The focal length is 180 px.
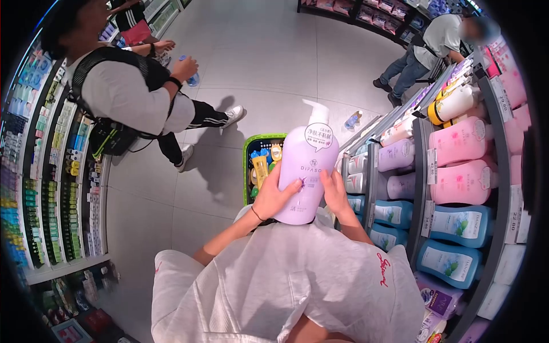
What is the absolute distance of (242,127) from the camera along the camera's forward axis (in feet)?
4.93

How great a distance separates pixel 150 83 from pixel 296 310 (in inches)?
27.64

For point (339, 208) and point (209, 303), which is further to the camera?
point (339, 208)

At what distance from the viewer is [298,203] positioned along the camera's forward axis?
0.35 m

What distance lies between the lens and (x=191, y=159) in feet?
4.77

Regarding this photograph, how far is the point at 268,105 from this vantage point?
1.54 meters

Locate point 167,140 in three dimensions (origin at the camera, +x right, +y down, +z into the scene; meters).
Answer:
(-0.725, -0.218, 1.131)

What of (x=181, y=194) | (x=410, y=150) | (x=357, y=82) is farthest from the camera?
(x=357, y=82)

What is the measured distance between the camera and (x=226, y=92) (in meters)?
1.66

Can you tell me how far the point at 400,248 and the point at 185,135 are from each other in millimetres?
1669

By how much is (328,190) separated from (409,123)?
509 mm

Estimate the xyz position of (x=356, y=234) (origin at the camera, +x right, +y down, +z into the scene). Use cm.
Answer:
(20.1, 14.4, 33.8)

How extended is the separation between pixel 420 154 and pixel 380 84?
1672 mm

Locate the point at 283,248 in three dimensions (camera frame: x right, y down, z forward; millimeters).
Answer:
(30, 140, 290)

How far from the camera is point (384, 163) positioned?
1.993 feet

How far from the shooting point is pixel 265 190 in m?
0.36

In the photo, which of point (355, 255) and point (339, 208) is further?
point (339, 208)

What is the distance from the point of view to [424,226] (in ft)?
1.04

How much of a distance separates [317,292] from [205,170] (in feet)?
4.57

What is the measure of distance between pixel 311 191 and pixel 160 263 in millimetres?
332

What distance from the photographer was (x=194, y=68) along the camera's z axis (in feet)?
1.97

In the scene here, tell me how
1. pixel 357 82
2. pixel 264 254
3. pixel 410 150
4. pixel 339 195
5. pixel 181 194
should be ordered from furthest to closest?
pixel 357 82 → pixel 181 194 → pixel 410 150 → pixel 339 195 → pixel 264 254

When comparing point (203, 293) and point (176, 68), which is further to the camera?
point (176, 68)
